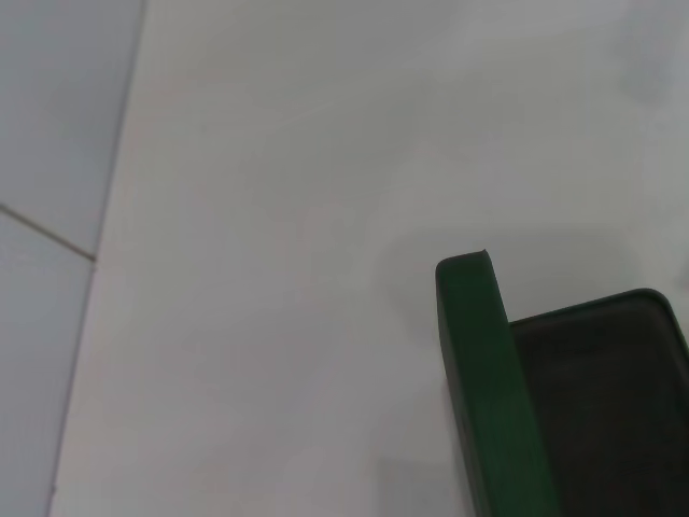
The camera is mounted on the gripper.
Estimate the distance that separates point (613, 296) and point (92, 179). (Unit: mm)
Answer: 318 millimeters
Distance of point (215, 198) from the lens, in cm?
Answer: 38.7 centimeters
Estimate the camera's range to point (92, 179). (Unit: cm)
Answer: 42.1 centimeters
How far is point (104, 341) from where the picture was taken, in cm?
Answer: 37.7 centimeters
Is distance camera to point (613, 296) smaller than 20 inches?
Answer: Yes
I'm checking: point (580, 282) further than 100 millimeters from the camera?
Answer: Yes
